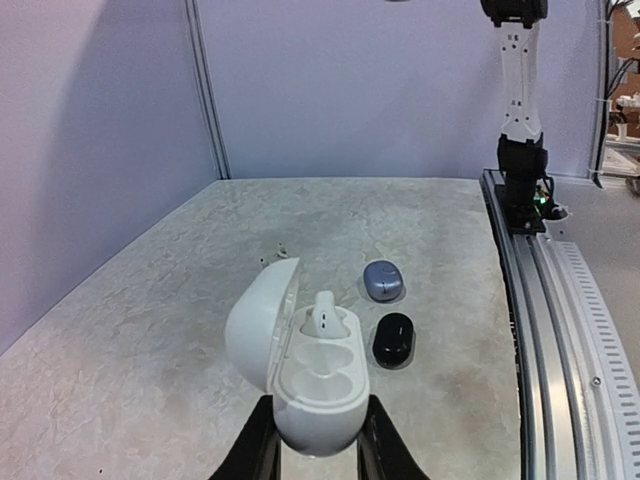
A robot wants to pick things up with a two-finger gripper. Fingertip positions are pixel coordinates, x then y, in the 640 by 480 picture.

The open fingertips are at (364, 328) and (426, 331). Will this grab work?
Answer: Yes

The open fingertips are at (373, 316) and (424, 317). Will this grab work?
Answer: No

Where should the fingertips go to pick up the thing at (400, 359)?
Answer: [[366, 340], [422, 345]]

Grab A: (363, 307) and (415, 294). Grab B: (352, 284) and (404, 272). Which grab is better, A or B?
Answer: B

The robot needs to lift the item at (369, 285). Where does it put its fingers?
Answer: [[357, 290], [406, 279]]

